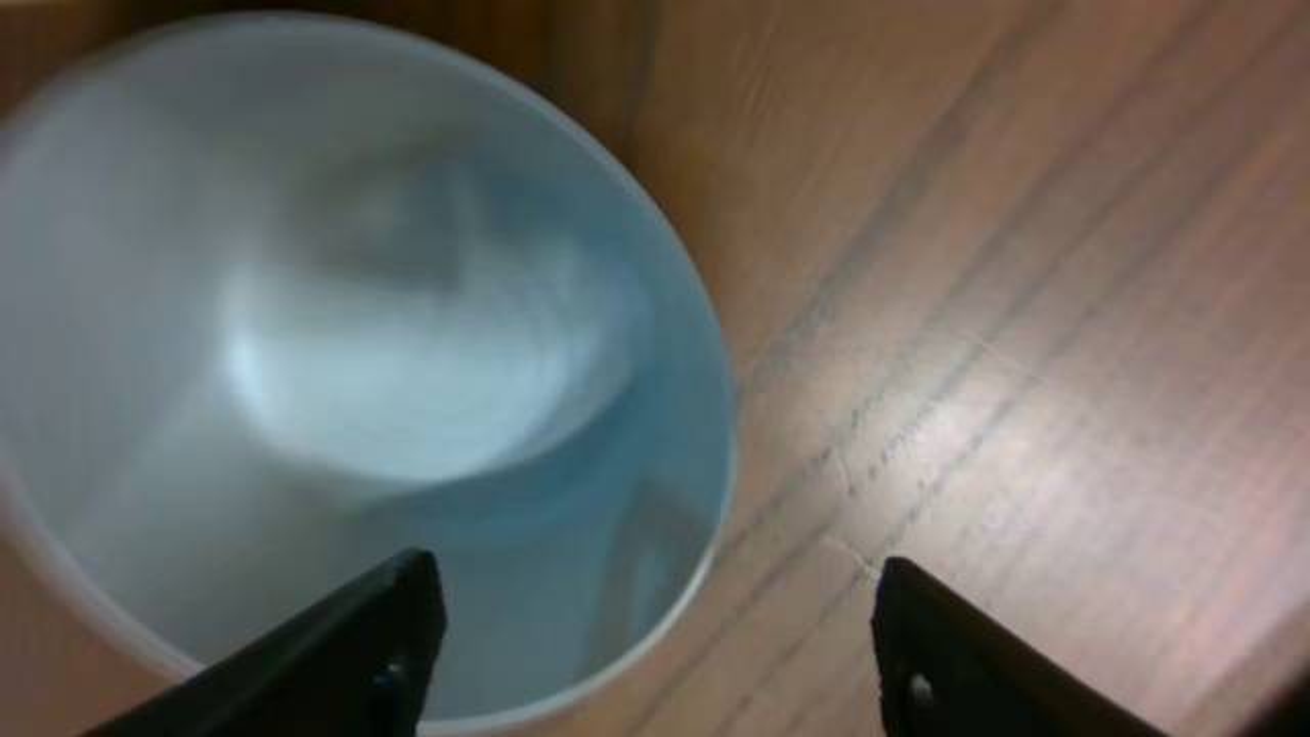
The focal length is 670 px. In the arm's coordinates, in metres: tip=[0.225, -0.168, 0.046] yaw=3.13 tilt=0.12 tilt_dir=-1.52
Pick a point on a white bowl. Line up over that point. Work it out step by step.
White bowl: pixel (361, 340)
Going straight down, the gripper lands at: (651, 455)
Error right in the picture ~ -0.063 m
Error up in the picture ~ 0.023 m
Picture right, in the arm's axes = (cos(yaw), sin(yaw)) = (cos(3.13), sin(3.13)) = (-1.000, 0.012)
Picture up, in the arm's axes = (-sin(yaw), cos(yaw)) = (-0.012, -1.000)
Move = error right * picture right + error up * picture up = -0.063 * (-1.000, 0.012) + 0.023 * (-0.012, -1.000) = (0.063, -0.024) m
Goal = tip + move = (0.225, -0.168) + (0.063, -0.024) = (0.288, -0.192) m
Distance to move = sqrt(0.063**2 + (-0.024)**2) = 0.067 m
Lined up before moving (within 0.02 m)? 0.067 >= 0.02, so no
